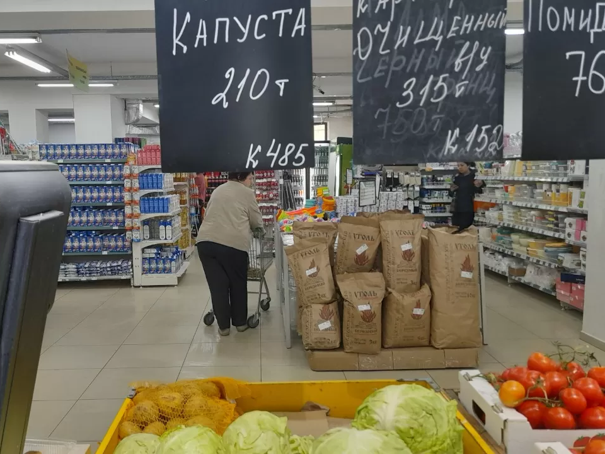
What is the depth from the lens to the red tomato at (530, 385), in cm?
179.1
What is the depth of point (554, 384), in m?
1.84
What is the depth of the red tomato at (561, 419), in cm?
169.8
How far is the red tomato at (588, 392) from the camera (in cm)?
178.6
